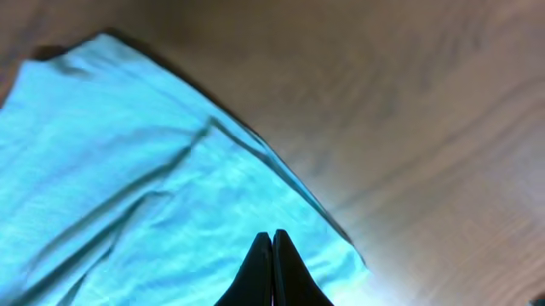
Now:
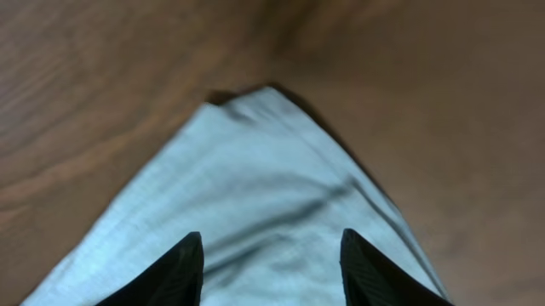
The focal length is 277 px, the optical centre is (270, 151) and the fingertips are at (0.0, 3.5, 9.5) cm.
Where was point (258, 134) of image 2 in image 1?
[101, 87]
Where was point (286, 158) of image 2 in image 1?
[140, 109]
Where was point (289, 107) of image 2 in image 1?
[129, 53]
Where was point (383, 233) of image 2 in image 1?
[251, 165]
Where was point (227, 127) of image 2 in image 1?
[62, 84]
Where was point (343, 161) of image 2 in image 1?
[198, 101]
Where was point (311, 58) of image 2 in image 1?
out of view
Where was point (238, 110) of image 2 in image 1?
[71, 64]
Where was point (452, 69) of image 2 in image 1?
out of view
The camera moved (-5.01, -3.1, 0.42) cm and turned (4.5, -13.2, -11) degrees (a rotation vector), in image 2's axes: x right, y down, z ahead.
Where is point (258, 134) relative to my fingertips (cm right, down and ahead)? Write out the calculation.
In image 1: (101, 87)
Lens distortion: small
With the camera's turn undone = (101, 87) rotated by (-4.5, 13.2, 11) degrees = (192, 93)
Disparity in x = 192 - 258 = -66 px
Pixels from centre = 192 - 270 = -78 px
Depth = (focal length × move right - pixels from centre × move ahead) / disparity = (277 × (-5.01) - (-78) × 0.42) / (-66) = (-1387.77 - (-32.76)) / (-66) = -1355.01 / (-66) = 20.5 cm
Right of the camera = (x - centre x) × depth / focal length = (258 - 270) × 20.5 / 277 = -0.9 cm
Down from the camera = (y - centre y) × depth / focal length = (134 - 151) × 20.5 / 277 = -1.3 cm
Offset = (right, down, depth) - fingertips = (-0.9, -1.3, 20.5) - (0.0, 3.5, 9.5) = (-0.9, -4.8, 11.0) cm
If I closed now, would that point be between the fingertips? no
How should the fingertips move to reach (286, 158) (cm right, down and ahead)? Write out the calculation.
In image 1: (140, 109)
Lens distortion: small
With the camera's turn undone = (140, 109) rotated by (-4.5, 13.2, 11) degrees = (219, 117)
Disparity in x = 219 - 286 = -67 px
Pixels from centre = 219 - 270 = -51 px
Depth = (focal length × move right - pixels from centre × move ahead) / disparity = (277 × (-5.01) - (-51) × 0.42) / (-67) = (-1387.77 - (-21.42)) / (-67) = -1366.35 / (-67) = 20.4 cm
Right of the camera = (x - centre x) × depth / focal length = (286 - 270) × 20.4 / 277 = 1.2 cm
Down from the camera = (y - centre y) × depth / focal length = (158 - 151) × 20.4 / 277 = 0.5 cm
Offset = (right, down, depth) - fingertips = (1.2, 0.5, 20.4) - (0.0, 3.5, 9.5) = (1.2, -3.0, 10.9) cm
If I closed now, would that point be between the fingertips? no
